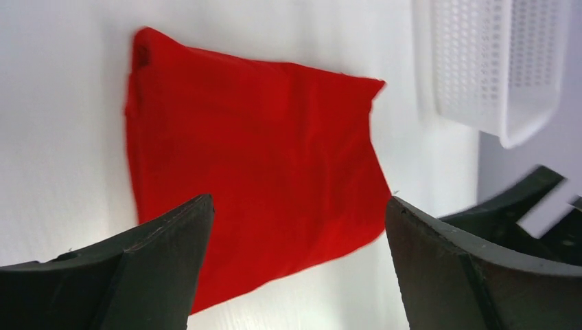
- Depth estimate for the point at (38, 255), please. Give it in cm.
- roughly 19.0 centimeters
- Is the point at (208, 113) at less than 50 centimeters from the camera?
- yes
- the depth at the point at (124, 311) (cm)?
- roughly 7.5 centimeters
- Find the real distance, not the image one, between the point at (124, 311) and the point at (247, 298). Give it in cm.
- roughly 24.2 centimeters
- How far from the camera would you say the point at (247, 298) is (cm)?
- roughly 29.7 centimeters
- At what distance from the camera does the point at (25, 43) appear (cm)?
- roughly 17.3 centimeters
